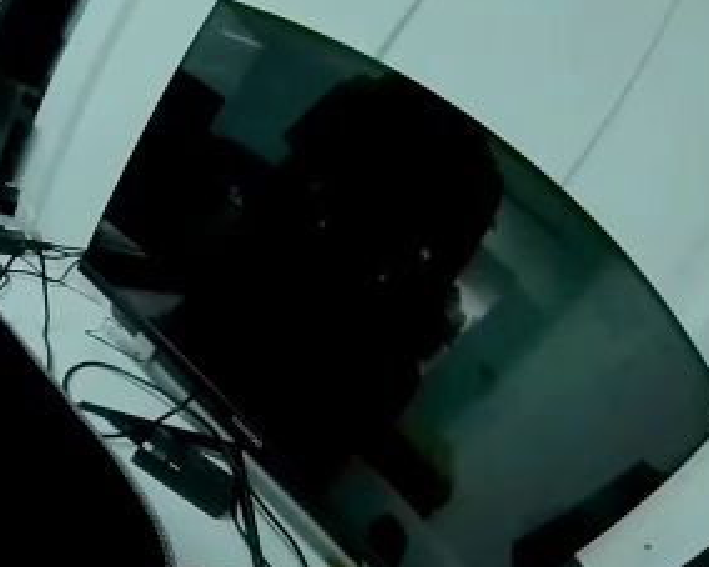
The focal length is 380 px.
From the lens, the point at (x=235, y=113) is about 36.4cm away.
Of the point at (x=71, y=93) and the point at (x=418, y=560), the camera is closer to the point at (x=418, y=560).
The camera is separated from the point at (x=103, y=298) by 54.7cm.
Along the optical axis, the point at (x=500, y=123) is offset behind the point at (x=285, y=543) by 16.3cm.
